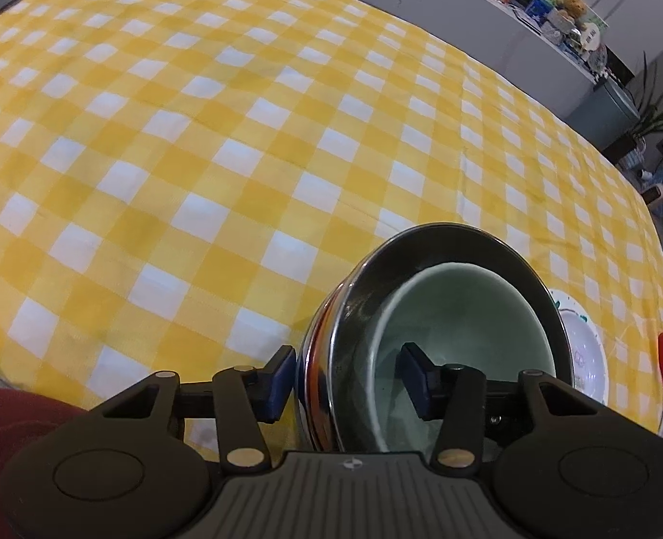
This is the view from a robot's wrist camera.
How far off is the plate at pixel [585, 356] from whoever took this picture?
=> approximately 26.0 cm
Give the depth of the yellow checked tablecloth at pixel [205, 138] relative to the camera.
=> approximately 24.2 cm
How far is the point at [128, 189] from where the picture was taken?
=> approximately 20.7 cm
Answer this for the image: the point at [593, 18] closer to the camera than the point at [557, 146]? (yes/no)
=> no
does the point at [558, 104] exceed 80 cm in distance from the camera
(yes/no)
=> yes
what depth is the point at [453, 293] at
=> approximately 15.5 cm
